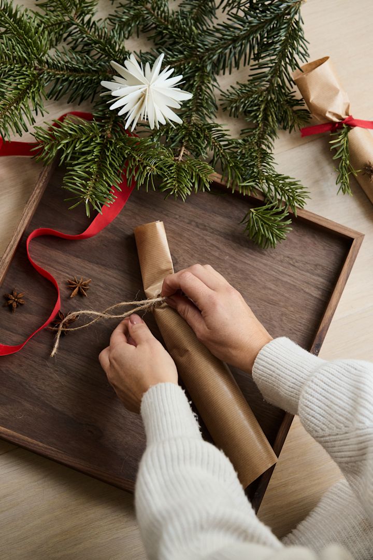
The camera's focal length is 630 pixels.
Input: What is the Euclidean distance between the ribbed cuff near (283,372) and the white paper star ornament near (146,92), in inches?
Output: I get 13.2in.
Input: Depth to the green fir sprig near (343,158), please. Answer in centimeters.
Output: Maybe 77.3cm.
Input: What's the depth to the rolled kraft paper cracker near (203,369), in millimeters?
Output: Estimated at 683mm.
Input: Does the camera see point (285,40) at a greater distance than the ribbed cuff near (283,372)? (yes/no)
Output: yes
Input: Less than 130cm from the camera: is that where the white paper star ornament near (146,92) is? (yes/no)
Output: yes
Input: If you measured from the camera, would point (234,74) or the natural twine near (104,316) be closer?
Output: I'd say the natural twine near (104,316).
